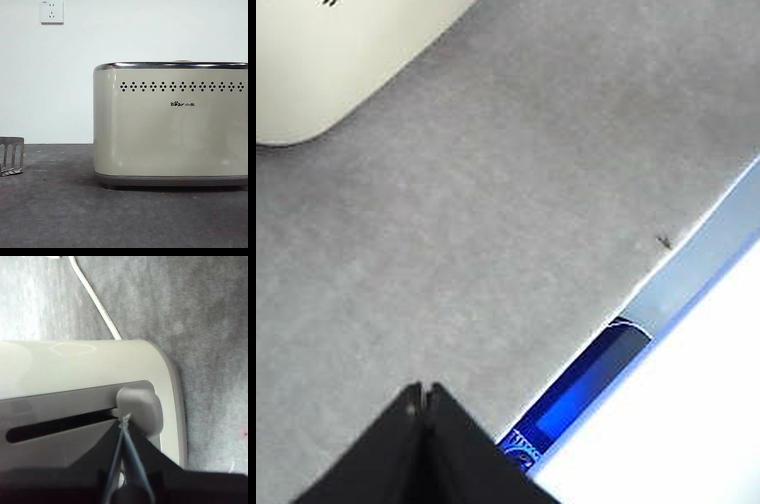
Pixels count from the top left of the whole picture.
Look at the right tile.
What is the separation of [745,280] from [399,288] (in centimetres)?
19.7

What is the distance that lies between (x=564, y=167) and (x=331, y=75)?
149 mm

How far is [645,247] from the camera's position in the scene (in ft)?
1.435

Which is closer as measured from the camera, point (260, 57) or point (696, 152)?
point (260, 57)

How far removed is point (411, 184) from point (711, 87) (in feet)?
0.606

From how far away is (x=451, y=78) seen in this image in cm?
43.5

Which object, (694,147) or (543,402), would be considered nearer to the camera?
(543,402)

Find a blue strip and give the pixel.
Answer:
(584, 380)

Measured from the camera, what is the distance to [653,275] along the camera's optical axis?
438 mm

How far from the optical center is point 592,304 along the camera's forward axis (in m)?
0.425

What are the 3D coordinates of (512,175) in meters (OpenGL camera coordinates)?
(0.002, 0.042, -0.431)

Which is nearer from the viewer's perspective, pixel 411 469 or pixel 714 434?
pixel 411 469

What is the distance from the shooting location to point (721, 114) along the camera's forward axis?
46.2cm

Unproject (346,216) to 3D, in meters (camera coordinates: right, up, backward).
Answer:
(-0.086, 0.019, -0.408)

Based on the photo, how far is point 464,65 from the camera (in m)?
0.438

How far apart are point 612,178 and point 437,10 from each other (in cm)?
13.4

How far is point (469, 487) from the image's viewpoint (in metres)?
0.093

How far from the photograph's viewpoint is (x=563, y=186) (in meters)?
0.435
